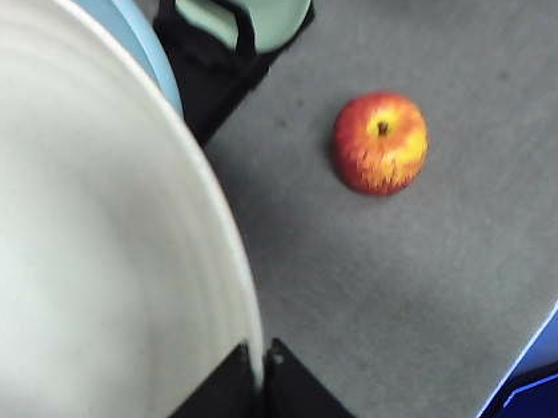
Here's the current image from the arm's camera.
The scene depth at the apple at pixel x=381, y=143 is 17.6 inches.
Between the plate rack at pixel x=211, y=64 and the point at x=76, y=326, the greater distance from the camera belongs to the plate rack at pixel x=211, y=64.
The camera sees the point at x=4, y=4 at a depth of 5.8 inches.
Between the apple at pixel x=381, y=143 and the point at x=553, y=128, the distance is 5.5 inches.
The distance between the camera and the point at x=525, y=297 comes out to 16.9 inches.
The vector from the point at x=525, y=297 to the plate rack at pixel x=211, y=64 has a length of 12.5 inches.
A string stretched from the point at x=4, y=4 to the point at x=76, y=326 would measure 3.5 inches.
